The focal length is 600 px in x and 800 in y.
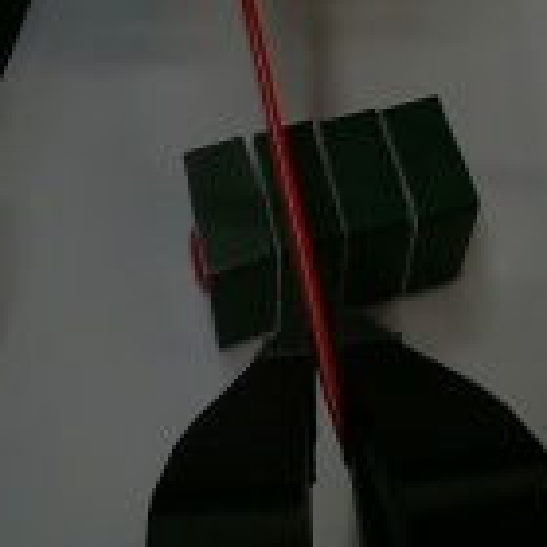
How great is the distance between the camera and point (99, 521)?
177 millimetres

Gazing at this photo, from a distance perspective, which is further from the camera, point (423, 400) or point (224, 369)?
point (224, 369)

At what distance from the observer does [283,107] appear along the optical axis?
236mm

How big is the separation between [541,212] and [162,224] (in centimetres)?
13.5

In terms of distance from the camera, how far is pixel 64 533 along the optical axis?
177 mm

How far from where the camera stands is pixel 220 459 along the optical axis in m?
0.080

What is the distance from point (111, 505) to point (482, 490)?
0.433ft

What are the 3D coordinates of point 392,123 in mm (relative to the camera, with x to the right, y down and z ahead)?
(37, -35, 181)

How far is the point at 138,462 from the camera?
0.183m

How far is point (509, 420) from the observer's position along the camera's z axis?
81mm

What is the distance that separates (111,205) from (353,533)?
0.401 feet

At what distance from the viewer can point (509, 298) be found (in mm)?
195

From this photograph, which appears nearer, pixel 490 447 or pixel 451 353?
pixel 490 447

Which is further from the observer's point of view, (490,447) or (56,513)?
(56,513)

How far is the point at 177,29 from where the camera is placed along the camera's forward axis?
26.0 cm

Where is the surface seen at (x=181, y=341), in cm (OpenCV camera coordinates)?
(-2.9, 1.6, 19.8)

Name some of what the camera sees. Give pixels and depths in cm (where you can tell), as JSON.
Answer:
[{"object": "knife", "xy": [252, 21]}, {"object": "roll", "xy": [334, 209], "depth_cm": 16.8}]

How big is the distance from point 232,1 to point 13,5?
9.9cm
